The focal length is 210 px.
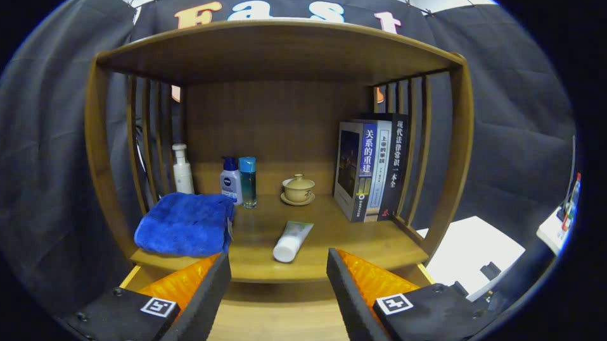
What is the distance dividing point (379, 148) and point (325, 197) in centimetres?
26.4

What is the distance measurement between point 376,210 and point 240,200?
34.4 cm

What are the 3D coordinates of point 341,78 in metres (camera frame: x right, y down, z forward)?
(0.101, -0.266, 0.471)

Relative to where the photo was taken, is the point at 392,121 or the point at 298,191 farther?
the point at 298,191

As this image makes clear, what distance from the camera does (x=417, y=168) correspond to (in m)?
0.384

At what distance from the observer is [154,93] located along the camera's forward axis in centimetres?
34.1

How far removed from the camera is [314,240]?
38.4 cm

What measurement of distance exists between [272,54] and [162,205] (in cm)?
38.2

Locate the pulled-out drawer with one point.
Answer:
(274, 336)

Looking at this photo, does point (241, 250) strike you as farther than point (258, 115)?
No

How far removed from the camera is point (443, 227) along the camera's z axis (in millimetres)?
294

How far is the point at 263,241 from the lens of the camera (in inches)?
14.52

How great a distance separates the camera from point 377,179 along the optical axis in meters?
0.432

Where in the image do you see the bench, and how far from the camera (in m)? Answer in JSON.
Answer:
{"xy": [350, 238], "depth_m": 0.394}

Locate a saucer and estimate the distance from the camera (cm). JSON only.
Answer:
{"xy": [305, 203], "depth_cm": 54.0}

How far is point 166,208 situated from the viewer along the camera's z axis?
0.335 meters

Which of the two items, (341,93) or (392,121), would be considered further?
(341,93)

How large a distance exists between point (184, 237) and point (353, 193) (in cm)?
35.8

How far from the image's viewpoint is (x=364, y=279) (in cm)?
10.0

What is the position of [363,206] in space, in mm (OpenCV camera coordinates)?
(136, 92, 449)
